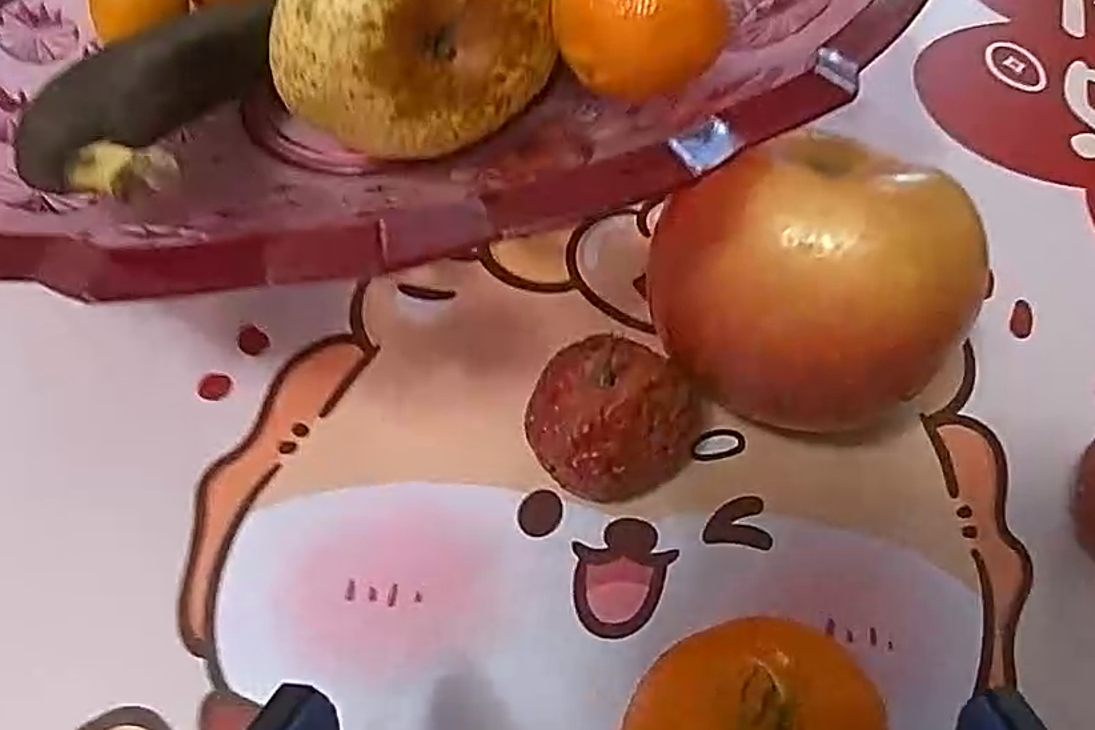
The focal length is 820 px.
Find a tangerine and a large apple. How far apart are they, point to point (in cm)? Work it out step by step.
Tangerine: at (757, 726), depth ≈ 11.9 cm
Large apple: at (815, 276), depth ≈ 13.3 cm
Offset across the image ≈ 7.2 cm
Depth offset = 13.3 - 11.9 = 1.4 cm
Straight-line distance = √(offset across the image² + depth offset²) = √(7.2² + 1.4²) = 7.3 cm
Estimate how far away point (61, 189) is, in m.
0.126
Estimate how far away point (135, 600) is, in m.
0.150
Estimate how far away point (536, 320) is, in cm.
18.6
